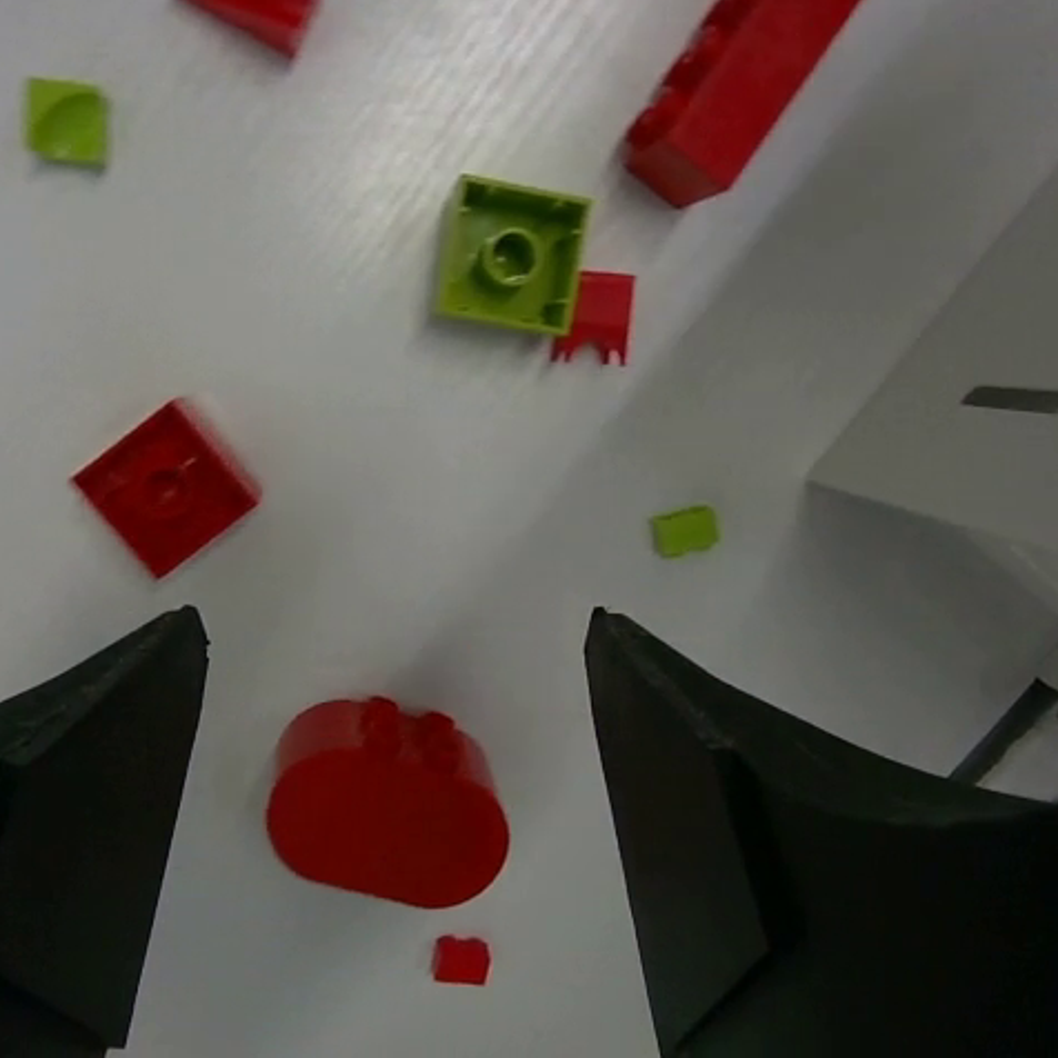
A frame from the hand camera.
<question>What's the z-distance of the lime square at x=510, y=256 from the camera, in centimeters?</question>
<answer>The depth is 21.1 cm.</answer>
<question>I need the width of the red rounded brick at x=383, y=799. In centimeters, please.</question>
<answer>It measures about 6.1 cm.</answer>
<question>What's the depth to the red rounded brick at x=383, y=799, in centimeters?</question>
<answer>It's roughly 21.8 cm from the lens.</answer>
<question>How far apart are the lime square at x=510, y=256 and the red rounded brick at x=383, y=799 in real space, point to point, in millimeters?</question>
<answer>Straight line: 137 mm.</answer>
